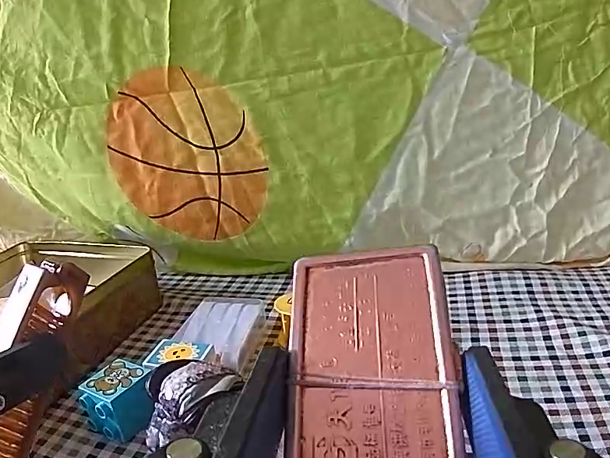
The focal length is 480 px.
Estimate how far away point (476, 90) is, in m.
0.39
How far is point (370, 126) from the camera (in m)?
0.39
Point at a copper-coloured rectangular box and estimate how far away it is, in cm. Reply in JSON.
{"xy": [372, 445], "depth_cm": 10.0}
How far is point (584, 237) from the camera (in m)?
0.43
